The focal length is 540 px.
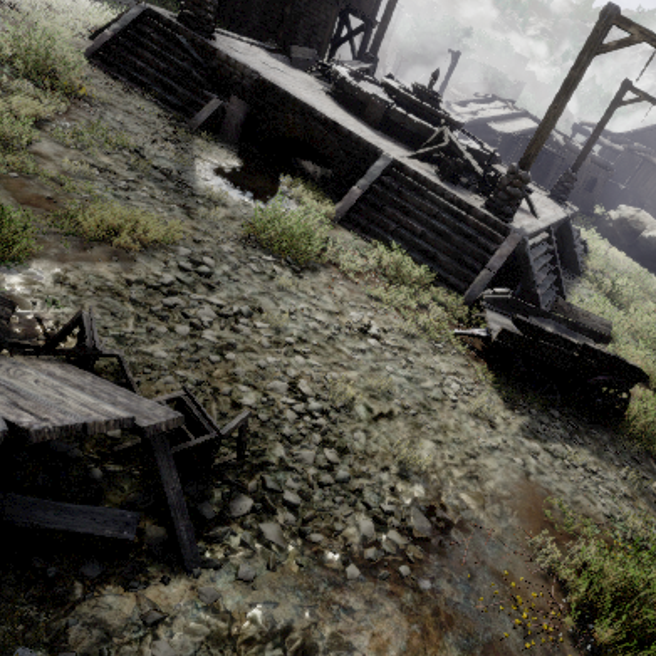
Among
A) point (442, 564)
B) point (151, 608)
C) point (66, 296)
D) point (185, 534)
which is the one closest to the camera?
point (151, 608)

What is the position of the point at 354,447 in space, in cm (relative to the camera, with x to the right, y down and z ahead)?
(34, 142, 625)

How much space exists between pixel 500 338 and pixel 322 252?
3.93 meters

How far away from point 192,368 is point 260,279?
2.86m

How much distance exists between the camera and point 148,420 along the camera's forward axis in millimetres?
4306

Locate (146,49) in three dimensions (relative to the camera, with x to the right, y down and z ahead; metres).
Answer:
(-4.53, -7.13, 15.63)

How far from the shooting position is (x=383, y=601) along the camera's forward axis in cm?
458

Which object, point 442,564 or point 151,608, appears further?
point 442,564

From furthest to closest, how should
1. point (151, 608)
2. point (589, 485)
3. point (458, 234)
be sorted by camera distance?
point (458, 234)
point (589, 485)
point (151, 608)

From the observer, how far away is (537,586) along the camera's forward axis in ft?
17.5

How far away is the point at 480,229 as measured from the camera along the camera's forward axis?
12465mm

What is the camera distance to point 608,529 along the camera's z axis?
21.7ft

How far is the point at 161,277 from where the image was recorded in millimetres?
7862

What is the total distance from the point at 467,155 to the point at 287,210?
619 centimetres

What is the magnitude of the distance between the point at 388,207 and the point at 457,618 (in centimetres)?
997

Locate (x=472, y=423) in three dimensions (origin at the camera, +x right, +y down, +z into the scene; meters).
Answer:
(2.16, 1.43, 7.64)

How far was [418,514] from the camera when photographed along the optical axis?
566cm

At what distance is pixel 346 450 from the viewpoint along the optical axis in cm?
615

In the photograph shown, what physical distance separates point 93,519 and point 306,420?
2.66 m

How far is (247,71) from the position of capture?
14.9m

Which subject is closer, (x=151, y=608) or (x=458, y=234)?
(x=151, y=608)

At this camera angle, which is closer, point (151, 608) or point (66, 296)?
point (151, 608)

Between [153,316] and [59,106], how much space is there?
6980 mm
